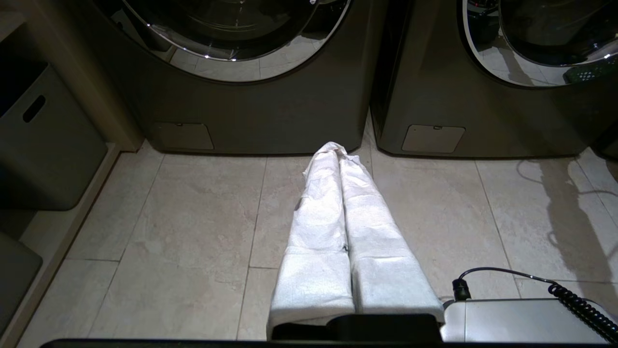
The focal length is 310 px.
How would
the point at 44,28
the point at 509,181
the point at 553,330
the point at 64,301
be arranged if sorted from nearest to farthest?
the point at 553,330 < the point at 44,28 < the point at 64,301 < the point at 509,181

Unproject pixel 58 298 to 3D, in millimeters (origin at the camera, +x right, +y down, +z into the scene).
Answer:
(-634, 303, 778)

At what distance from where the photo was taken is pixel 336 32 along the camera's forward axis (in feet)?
2.264

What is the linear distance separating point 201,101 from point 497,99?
0.779m

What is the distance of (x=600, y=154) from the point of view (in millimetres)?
1006

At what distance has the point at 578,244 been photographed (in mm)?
829

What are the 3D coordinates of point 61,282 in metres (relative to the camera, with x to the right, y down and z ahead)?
(-0.645, 0.271, 0.800)

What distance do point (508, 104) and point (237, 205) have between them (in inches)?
31.40

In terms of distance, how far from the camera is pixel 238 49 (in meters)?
0.732

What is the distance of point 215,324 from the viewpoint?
2.413 feet

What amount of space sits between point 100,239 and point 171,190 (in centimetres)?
23.0

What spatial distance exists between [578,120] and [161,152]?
49.90 inches

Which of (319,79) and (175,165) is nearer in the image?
(319,79)

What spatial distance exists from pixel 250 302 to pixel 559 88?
36.69 inches

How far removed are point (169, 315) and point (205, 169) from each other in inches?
17.52

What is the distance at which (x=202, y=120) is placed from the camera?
0.900 m

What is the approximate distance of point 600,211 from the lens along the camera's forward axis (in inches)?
34.90

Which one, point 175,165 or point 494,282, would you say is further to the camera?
point 175,165

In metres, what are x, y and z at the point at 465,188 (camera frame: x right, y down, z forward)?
(0.473, 0.031, 0.948)

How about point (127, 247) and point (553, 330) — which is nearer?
point (553, 330)

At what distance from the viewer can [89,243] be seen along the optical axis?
2.830 feet

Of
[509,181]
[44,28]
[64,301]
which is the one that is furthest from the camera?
[509,181]

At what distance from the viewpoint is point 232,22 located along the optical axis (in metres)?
0.693
